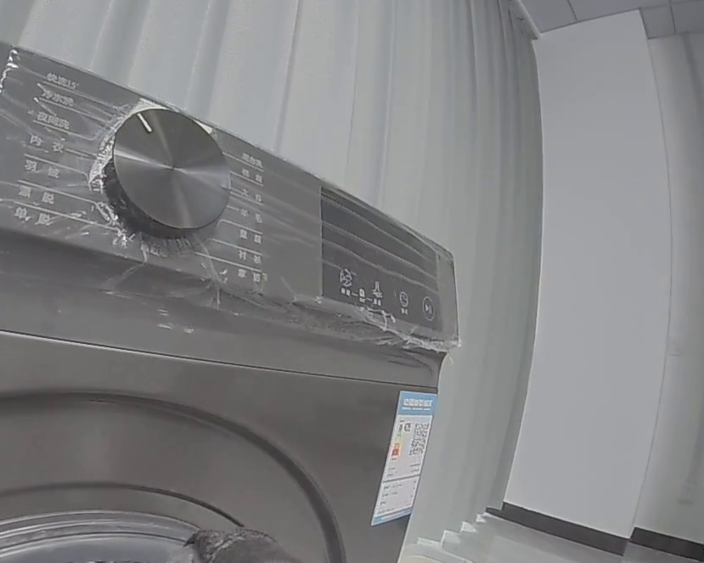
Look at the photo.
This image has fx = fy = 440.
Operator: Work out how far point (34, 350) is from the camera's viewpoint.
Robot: Approx. 14.0 centimetres
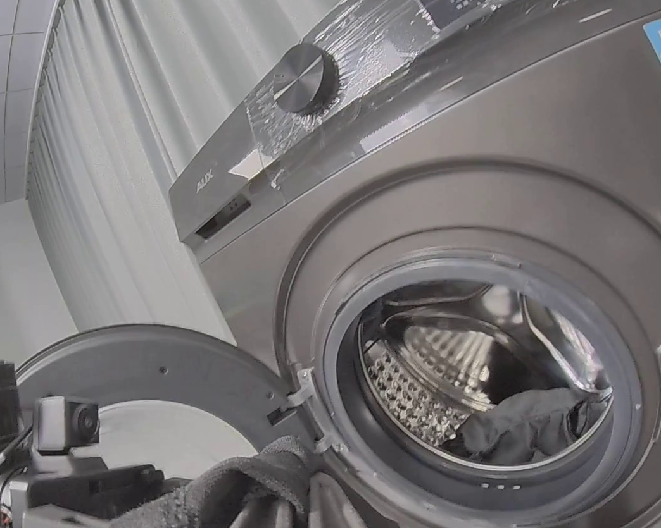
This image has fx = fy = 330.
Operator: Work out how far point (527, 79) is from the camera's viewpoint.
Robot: Approx. 17.8 centimetres
